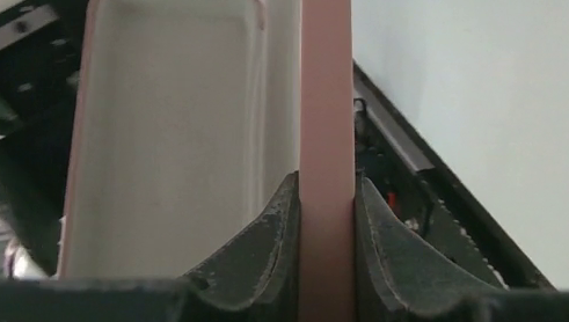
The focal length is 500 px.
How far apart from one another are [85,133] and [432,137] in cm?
36.5

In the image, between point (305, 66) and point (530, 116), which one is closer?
point (305, 66)

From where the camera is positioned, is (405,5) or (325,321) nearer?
(325,321)

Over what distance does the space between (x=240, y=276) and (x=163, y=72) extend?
0.147m

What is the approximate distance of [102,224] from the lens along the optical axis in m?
0.191

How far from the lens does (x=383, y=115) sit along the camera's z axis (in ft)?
1.900

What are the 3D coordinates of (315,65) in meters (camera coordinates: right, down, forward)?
(0.008, -0.024, 0.123)

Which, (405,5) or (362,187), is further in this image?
(405,5)

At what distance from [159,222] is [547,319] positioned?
0.565ft

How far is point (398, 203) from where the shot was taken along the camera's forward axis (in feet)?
1.833

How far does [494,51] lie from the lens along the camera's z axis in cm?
36.5

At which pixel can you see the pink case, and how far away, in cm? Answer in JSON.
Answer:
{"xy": [323, 58], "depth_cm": 12.4}

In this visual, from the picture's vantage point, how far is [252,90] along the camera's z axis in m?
0.207

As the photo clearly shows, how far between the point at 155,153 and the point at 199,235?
36 millimetres

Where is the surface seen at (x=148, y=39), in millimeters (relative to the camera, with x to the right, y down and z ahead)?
(-56, -51, 212)

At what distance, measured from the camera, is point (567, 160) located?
1.017 feet

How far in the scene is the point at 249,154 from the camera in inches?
7.83

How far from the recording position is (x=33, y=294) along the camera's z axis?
35 mm
